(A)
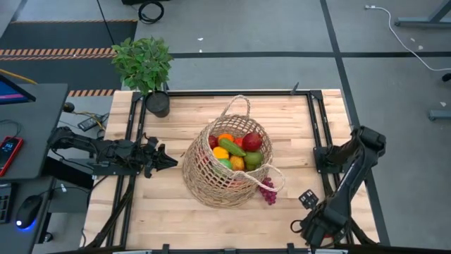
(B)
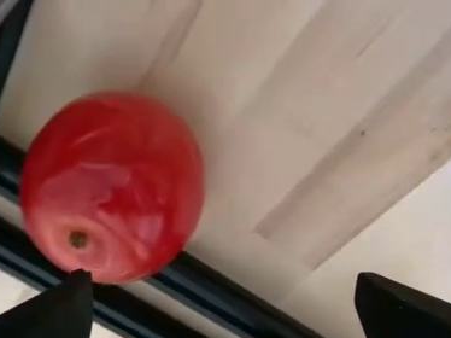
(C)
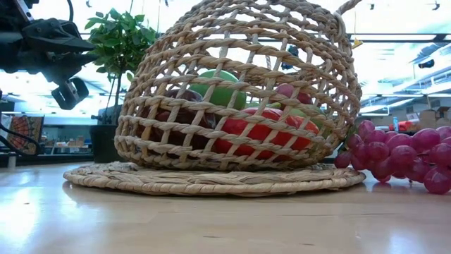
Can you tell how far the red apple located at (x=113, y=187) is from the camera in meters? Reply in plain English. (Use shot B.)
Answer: 0.150 meters from the camera.
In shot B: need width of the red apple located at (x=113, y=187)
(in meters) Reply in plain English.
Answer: Just about 0.076 meters.
